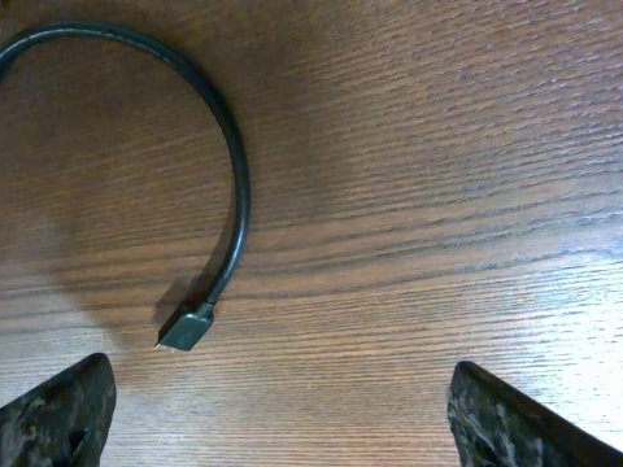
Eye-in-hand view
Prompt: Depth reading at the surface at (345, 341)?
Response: Its depth is about 169 mm.

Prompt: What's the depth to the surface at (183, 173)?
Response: Looks like 161 mm.

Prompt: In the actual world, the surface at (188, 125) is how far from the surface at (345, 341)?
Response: Around 104 mm.

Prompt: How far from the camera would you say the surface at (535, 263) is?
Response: It's 145 mm away.

